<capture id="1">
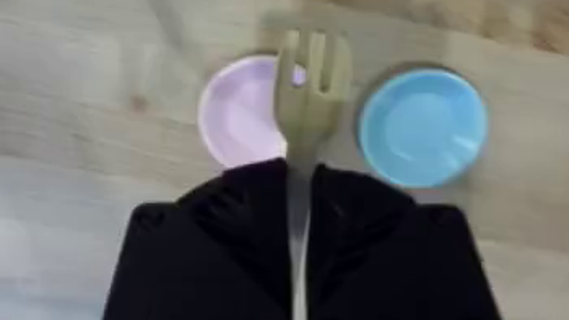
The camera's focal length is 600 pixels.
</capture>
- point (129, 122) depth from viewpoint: 0.37 m.
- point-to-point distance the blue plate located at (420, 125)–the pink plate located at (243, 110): 0.11 m.
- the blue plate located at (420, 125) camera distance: 0.37 m.
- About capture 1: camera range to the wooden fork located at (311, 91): 0.19 m.
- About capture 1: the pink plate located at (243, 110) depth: 0.37 m.
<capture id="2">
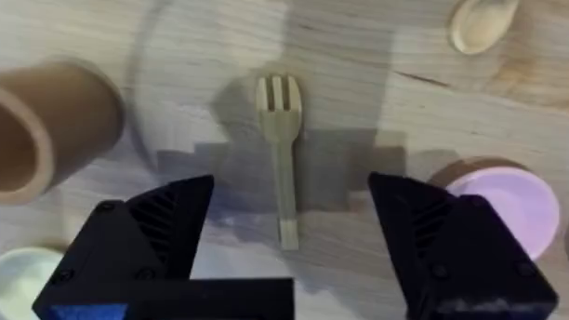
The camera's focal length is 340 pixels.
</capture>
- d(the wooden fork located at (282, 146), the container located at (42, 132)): 0.11 m.
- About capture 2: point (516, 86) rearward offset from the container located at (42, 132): 0.04 m.
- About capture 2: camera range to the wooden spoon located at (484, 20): 0.17 m.
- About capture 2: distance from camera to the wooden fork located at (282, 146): 0.20 m.
